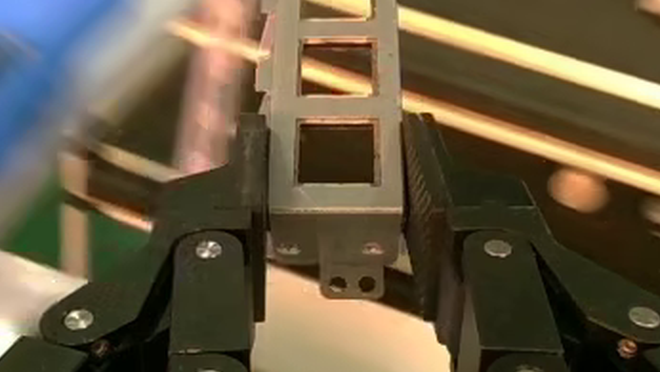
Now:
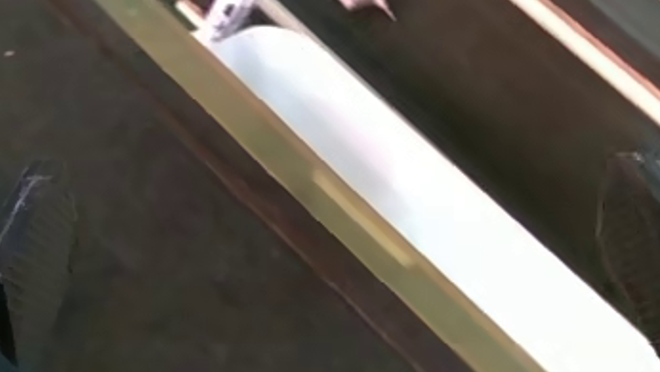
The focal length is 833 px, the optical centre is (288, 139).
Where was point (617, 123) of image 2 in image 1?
hidden
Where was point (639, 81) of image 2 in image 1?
[533, 135]
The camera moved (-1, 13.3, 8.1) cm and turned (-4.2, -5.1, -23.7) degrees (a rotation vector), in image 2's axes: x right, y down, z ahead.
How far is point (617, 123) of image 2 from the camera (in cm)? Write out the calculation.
In image 1: hidden, so can't triangulate
Estimated depth ≈ 157.5 cm
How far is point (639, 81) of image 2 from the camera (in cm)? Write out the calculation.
In image 1: (533, 135)
Lens distortion: small
With the camera's turn undone = (533, 135) rotated by (4.2, 5.1, 23.7) degrees = (606, 192)
Shift in y = 192 − 81 = 111 px
Pixels from centre = 192 − 139 = 53 px
Depth = (focal length × move down − pixels from centre × move ahead) ÷ shift = (833 × 13.3 − 53 × 8.1) ÷ 111 = (11078.9 − 429.3) ÷ 111 = 10649.6 ÷ 111 = 95.9 cm
